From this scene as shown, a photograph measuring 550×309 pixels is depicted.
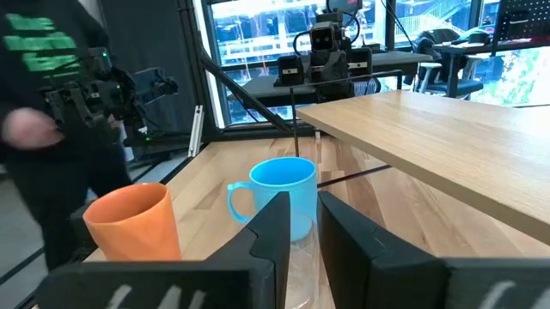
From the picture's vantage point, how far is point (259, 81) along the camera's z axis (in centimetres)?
142.1

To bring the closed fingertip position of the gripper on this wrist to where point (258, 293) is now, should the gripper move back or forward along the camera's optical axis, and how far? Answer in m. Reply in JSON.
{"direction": "back", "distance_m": 0.073}

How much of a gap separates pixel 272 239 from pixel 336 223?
22 millimetres

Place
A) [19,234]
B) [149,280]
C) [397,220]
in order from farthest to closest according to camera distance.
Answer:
[19,234] > [397,220] > [149,280]

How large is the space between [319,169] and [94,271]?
54.0cm

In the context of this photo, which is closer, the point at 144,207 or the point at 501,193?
the point at 501,193

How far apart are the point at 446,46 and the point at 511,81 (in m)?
1.10

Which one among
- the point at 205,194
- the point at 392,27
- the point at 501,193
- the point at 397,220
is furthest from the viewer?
the point at 392,27

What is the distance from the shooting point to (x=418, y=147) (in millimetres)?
245

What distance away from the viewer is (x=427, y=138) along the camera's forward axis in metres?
0.26

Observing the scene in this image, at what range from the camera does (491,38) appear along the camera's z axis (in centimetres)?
204.3

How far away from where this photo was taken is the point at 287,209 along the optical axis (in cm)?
8.8

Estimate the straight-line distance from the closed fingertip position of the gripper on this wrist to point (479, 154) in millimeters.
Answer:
183

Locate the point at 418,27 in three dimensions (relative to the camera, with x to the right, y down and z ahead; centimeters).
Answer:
(162.7, -150.0, 325.5)

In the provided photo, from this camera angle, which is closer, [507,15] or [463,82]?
[507,15]

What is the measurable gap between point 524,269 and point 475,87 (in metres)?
3.85

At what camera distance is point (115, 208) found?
1.097 ft

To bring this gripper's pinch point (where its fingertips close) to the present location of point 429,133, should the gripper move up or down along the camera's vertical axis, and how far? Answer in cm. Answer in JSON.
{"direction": "up", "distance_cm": 4.0}

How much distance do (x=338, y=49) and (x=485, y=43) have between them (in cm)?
219.9

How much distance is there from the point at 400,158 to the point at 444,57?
10.923 ft

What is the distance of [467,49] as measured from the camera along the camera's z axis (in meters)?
2.13

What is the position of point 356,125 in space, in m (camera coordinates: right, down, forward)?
(0.086, -0.034, 0.318)

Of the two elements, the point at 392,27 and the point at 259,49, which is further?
the point at 259,49

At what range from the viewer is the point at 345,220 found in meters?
0.08

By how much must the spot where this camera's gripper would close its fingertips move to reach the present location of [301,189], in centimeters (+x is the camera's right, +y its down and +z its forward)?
(1.4, 2.2, 22.2)

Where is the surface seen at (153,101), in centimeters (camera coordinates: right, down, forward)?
(-41.2, -17.5, 90.2)

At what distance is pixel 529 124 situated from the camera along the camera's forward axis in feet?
0.87
